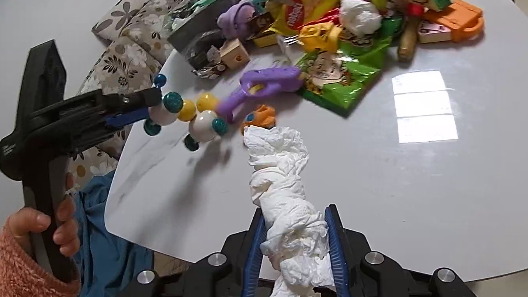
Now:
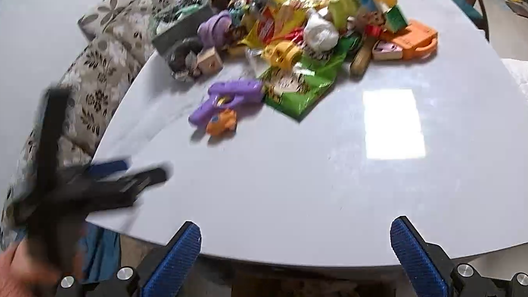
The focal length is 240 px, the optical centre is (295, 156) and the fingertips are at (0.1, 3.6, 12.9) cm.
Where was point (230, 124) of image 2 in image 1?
[268, 122]
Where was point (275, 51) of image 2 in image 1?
[319, 29]
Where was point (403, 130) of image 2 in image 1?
[462, 123]
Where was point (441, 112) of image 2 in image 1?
[498, 101]
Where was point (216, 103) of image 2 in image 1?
[249, 91]
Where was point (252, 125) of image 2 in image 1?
[293, 121]
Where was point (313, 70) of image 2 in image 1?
[355, 57]
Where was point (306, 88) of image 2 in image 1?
[350, 78]
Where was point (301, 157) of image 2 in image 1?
[353, 158]
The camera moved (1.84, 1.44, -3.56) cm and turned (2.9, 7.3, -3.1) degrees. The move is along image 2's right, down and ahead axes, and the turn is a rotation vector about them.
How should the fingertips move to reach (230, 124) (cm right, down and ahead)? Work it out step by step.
Match in image 1: (268, 122)
Lens distortion: small
With the camera's turn undone = (268, 122) rotated by (-2.9, -7.3, 3.1) degrees = (238, 131)
Shift in x = 238 - 230 = 8 px, too small to triangulate
Depth by eye ≈ 28.6 cm
Right of the camera ≈ -8.1 cm
Down from the camera ≈ -4.0 cm
Offset = (right, down, depth) - fingertips = (-8.1, -4.0, 28.6) - (0.1, 3.6, 12.9) = (-8.2, -7.6, 15.7) cm
Would the fingertips close on that exact spot? no
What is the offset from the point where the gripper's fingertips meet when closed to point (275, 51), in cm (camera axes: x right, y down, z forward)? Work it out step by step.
Match in image 1: (319, 29)
Lens distortion: too large to triangulate
Depth by eye ≈ 30.0 cm
Right of the camera ≈ -2.7 cm
Down from the camera ≈ -14.1 cm
Offset = (right, down, depth) - fingertips = (-2.7, -14.1, 30.0) - (0.1, 3.6, 12.9) = (-2.8, -17.7, 17.1) cm
Would the fingertips close on that exact spot? no
